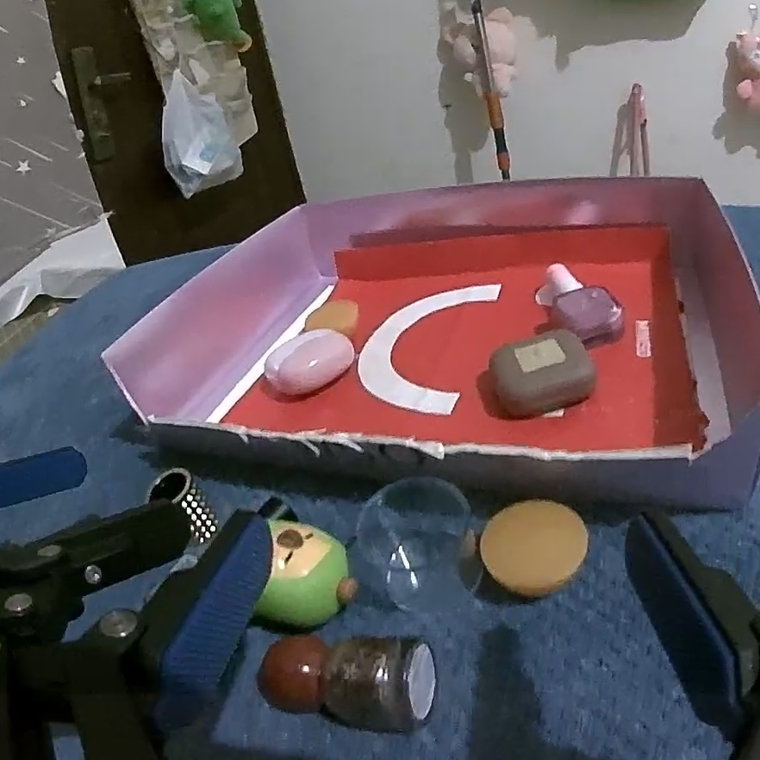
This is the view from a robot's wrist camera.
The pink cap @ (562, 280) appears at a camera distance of 322 millimetres.
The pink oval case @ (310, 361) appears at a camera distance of 291 millimetres.
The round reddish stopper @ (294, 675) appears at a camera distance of 143 millimetres.
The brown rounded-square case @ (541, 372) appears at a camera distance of 247 millimetres.
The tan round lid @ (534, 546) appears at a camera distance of 175 millimetres.
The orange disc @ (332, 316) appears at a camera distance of 346 millimetres.
